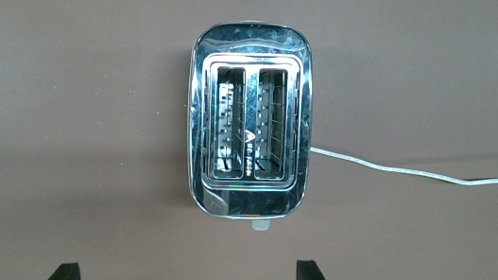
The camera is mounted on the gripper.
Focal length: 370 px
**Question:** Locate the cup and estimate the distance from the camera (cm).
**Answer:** cup not found

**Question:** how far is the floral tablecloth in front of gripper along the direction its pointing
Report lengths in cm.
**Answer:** floral tablecloth not found

